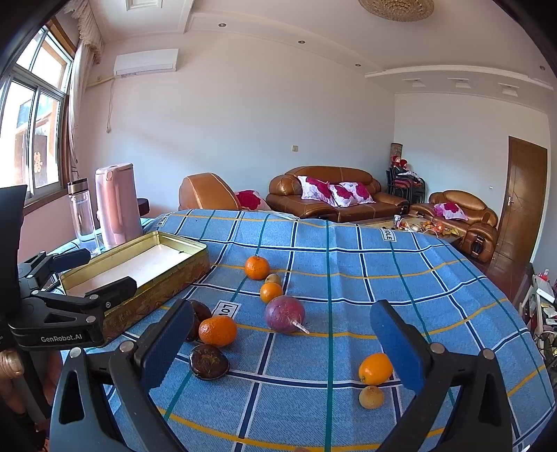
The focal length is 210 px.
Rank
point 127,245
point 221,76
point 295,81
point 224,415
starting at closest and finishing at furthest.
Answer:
point 224,415, point 127,245, point 221,76, point 295,81

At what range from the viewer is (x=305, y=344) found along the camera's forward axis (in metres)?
0.25

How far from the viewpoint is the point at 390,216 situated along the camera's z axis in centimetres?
287.0

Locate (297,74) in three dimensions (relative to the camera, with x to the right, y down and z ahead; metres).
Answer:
(0.245, -2.425, 2.455)

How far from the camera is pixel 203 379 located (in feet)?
0.58

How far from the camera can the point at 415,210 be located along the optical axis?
2890mm

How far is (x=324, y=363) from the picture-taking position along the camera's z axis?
221mm

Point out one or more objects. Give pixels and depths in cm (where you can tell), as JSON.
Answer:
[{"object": "clear bottle", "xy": [82, 212]}, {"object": "empty gold tin tray", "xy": [195, 264], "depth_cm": 36.9}, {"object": "orange", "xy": [375, 369], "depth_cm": 17.8}, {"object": "purple passion fruit", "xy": [284, 314], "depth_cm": 25.1}, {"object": "pink kettle", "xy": [117, 205], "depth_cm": 40.4}]

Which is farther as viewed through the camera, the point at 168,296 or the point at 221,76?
the point at 221,76

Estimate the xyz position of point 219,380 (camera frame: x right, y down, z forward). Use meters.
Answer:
(-0.068, 0.155, 0.191)

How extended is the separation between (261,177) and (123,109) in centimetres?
209.2

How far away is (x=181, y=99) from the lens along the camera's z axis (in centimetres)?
194.3

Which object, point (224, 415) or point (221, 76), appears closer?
point (224, 415)

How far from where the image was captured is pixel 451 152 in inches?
108.28

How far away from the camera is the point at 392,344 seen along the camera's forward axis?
0.261ft

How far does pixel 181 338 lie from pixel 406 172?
13.848ft

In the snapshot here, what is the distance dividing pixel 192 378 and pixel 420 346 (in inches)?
8.97

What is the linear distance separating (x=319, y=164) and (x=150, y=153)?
2.42 meters
